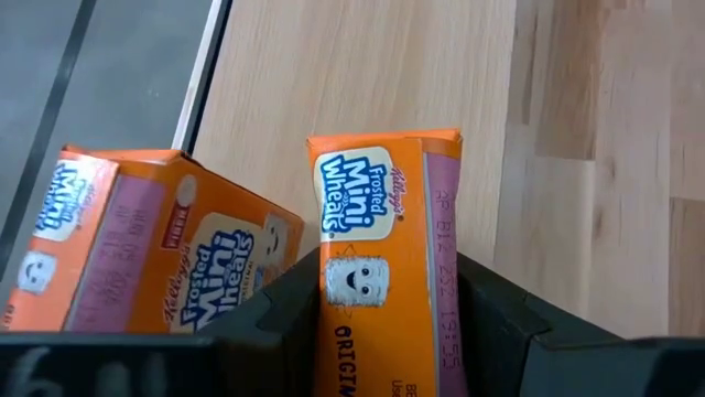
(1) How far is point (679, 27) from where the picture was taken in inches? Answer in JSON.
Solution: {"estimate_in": 9.8}
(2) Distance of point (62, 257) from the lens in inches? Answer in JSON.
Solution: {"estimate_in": 3.5}
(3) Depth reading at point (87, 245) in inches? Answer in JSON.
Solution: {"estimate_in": 3.5}
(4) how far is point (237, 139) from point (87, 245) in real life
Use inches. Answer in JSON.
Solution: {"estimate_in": 6.0}
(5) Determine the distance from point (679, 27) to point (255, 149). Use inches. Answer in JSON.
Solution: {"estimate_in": 12.1}
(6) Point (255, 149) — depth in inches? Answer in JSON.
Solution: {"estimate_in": 9.0}
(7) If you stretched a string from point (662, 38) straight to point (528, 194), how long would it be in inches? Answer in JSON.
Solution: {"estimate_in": 5.9}
